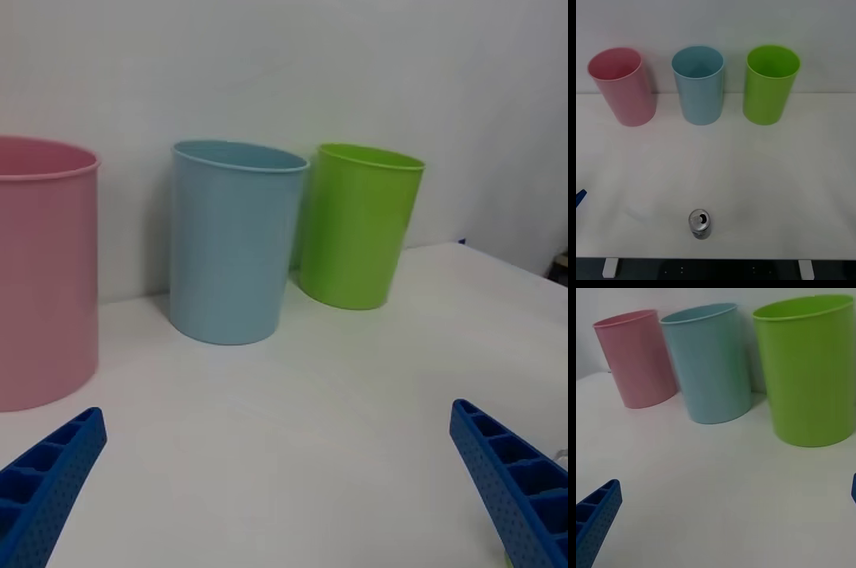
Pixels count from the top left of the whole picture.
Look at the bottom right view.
What size is the light blue bin located at (708, 363) along its longest edge?
26.9 centimeters.
Find the distance between the light blue bin located at (708, 363) and the camera.
60.2 centimeters.
What distance separates the lime green bin located at (808, 370) from the camera?
46.5 centimeters.
